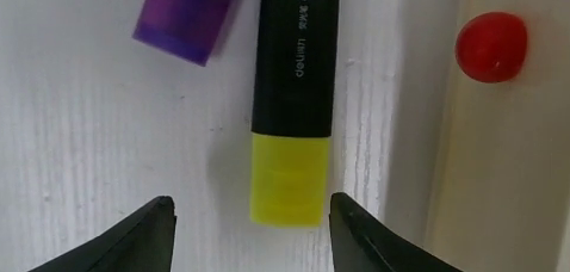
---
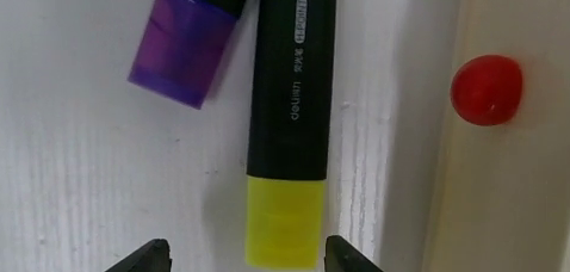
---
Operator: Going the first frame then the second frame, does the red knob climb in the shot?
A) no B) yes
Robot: A)
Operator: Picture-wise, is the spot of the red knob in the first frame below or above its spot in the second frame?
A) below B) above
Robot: B)
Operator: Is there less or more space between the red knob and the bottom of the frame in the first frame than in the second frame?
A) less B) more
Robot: B)
